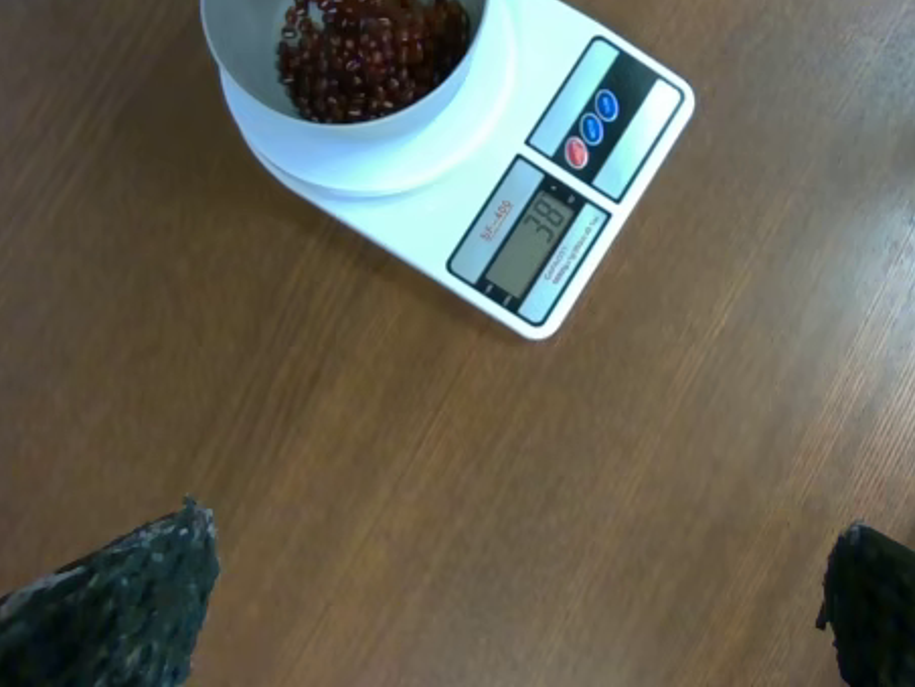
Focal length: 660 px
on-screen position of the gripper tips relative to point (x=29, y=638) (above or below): Above.
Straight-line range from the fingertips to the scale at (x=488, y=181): 25cm.
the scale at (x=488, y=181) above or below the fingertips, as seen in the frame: Above.
